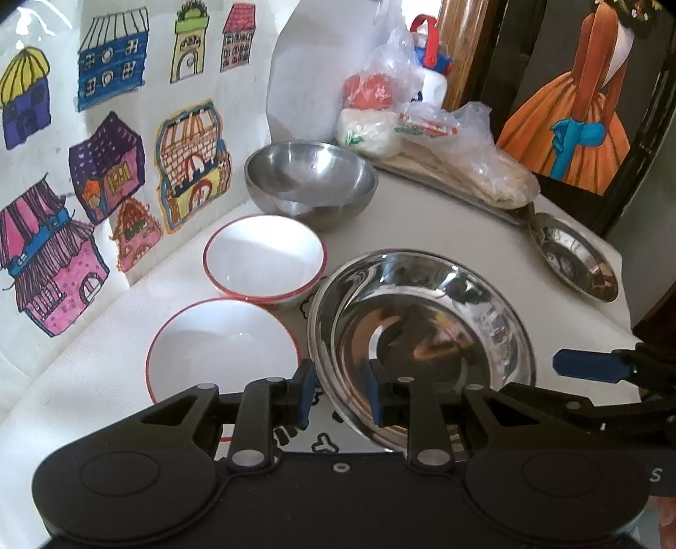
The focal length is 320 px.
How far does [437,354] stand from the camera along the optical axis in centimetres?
20.9

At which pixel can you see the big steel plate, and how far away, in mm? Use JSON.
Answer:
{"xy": [423, 338], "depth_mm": 212}

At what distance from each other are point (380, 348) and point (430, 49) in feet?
1.479

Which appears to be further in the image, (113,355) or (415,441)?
(113,355)

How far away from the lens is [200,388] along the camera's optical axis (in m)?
0.089

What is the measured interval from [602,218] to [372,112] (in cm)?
125.0

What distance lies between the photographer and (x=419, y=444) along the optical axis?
0.065 m

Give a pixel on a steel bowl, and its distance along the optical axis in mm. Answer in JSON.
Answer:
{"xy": [311, 184], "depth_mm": 315}

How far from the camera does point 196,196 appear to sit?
0.255 m

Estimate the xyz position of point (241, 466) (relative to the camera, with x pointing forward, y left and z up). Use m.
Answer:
(0.056, 0.020, -0.036)

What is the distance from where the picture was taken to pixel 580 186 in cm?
85.2

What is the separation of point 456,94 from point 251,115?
0.407 meters

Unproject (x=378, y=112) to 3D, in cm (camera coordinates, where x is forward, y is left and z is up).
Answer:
(38.2, -5.2, 24.6)

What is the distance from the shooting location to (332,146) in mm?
321

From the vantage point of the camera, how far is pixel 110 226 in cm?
18.5

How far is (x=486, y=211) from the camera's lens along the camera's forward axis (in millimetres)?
385

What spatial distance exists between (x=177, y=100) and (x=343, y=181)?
187 millimetres

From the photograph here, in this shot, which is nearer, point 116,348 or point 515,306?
point 116,348

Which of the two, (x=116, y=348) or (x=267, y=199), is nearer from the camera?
(x=116, y=348)
